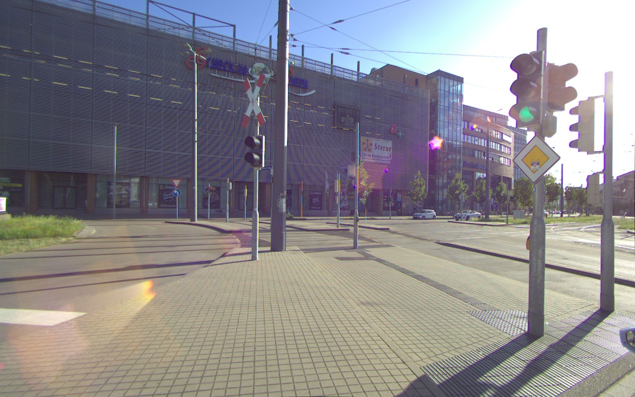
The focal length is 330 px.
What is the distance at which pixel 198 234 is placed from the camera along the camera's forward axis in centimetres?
1552

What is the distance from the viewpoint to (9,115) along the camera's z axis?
1315 inches

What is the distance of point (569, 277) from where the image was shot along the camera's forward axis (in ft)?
23.8

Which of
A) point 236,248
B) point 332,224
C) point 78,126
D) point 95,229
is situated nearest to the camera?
point 236,248

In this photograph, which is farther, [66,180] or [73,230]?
[66,180]

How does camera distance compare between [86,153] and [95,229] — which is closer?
[95,229]

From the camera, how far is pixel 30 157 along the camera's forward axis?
34.1 meters

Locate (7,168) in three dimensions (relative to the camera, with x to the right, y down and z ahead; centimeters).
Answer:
(-3236, -321, 3376)

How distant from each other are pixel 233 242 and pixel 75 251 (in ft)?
16.0

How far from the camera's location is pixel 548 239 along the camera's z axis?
1709cm

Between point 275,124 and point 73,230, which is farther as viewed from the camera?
point 73,230

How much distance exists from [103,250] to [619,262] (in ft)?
52.1

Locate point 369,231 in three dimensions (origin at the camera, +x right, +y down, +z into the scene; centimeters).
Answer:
(297, 177, 1944)

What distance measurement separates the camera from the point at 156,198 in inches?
1605

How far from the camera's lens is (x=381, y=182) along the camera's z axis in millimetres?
57876

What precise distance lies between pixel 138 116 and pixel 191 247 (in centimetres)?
3497

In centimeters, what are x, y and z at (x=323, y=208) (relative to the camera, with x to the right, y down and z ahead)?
(51, 106, 4998)

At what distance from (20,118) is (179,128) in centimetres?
1519

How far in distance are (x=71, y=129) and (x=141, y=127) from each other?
677cm

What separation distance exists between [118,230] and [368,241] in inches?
477

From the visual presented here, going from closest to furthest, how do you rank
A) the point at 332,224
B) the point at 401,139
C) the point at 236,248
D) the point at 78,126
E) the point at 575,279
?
the point at 575,279
the point at 236,248
the point at 332,224
the point at 78,126
the point at 401,139

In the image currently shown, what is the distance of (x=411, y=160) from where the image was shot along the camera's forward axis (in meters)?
61.6

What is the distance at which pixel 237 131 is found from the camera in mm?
44996
